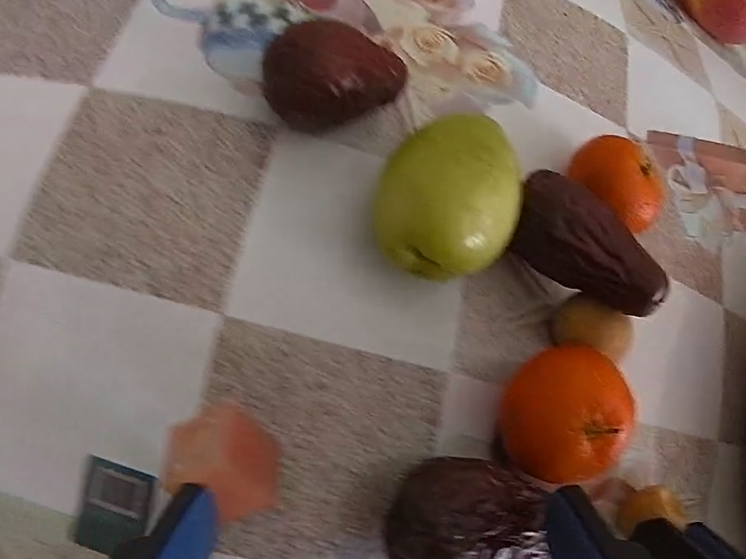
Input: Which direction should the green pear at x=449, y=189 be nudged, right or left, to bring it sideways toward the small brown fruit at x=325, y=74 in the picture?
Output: left
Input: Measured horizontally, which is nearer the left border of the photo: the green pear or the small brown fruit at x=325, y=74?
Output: the small brown fruit
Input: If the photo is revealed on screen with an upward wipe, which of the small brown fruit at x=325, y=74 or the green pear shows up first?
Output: the green pear
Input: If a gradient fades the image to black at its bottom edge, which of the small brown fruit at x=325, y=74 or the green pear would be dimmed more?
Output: the green pear
